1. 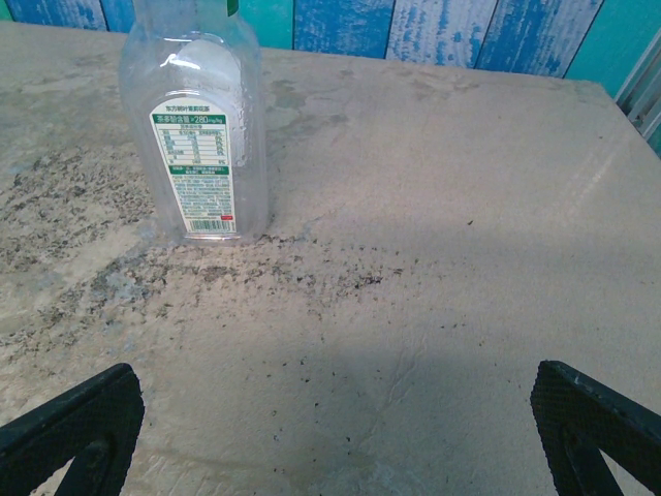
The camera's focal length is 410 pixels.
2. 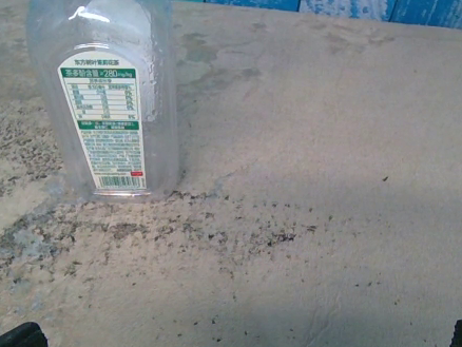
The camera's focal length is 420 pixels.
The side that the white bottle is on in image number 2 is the left.
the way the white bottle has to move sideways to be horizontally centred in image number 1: right.
